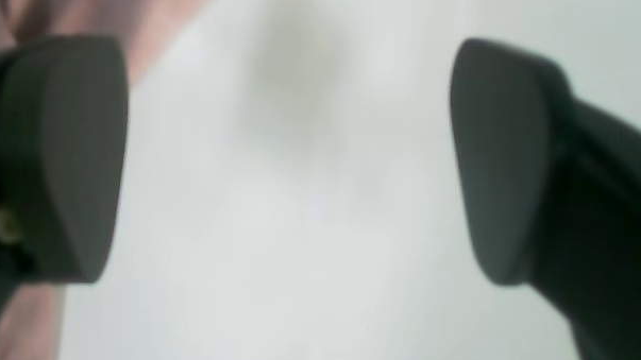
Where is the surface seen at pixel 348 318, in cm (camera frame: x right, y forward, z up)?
(0.8, 19.5, -4.4)

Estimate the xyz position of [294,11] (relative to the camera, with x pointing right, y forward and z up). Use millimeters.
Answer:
(-10, 214, 64)

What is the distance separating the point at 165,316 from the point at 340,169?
76 millimetres

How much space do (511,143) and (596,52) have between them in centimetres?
14.6

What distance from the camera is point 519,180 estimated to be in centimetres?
8.2

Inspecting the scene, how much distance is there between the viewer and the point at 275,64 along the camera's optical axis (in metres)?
0.210

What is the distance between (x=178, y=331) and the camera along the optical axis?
0.196m

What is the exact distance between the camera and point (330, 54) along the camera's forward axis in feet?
0.689

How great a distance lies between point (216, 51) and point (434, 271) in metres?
0.109

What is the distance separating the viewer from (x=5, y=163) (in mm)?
72

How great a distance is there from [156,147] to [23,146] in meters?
0.137

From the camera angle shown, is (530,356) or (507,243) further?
(530,356)

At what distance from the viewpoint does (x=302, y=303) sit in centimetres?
19.6

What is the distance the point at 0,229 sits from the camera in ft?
0.253

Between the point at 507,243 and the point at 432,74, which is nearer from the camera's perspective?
the point at 507,243

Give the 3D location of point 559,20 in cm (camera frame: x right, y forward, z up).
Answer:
(8.5, 20.8, 5.7)

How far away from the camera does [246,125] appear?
207 millimetres

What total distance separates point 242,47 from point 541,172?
155mm

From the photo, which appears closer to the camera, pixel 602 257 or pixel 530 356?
pixel 602 257

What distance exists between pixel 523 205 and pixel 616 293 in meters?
0.015

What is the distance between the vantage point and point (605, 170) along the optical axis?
0.071 m
